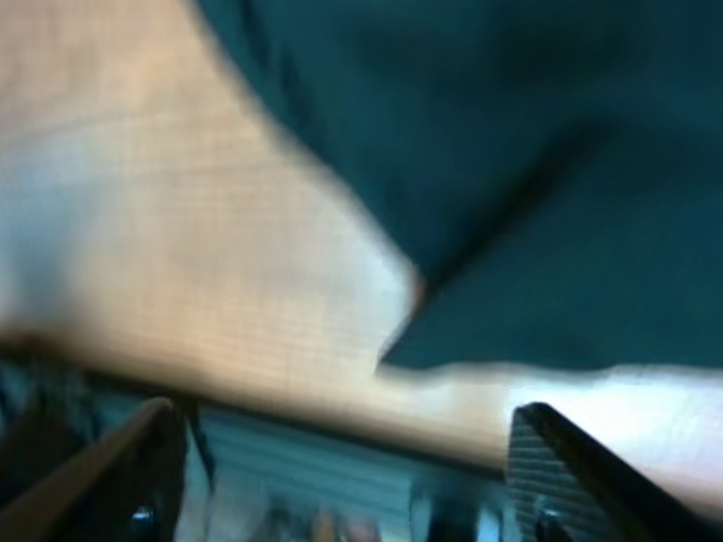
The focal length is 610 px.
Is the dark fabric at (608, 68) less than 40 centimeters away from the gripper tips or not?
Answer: yes
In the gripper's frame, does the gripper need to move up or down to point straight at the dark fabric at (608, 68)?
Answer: up
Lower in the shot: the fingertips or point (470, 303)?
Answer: the fingertips
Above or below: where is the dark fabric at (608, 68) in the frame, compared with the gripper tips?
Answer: above
